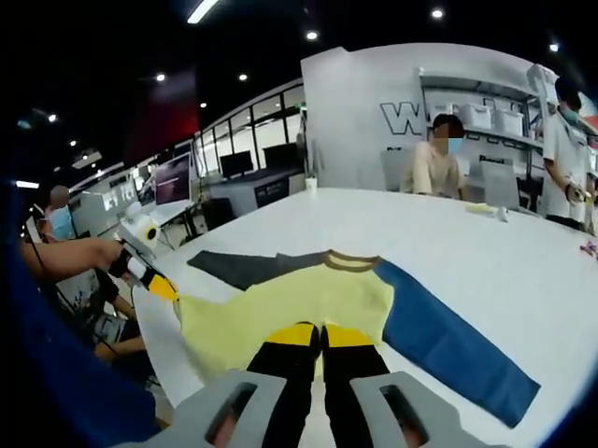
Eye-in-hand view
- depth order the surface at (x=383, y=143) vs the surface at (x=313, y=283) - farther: The surface at (x=383, y=143).
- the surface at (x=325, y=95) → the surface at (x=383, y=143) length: 1.2 m.
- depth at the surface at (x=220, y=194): 2.6 m.
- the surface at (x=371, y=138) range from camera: 2.5 m.
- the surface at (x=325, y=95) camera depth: 2.5 m.
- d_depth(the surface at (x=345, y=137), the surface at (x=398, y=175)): 1.2 m.
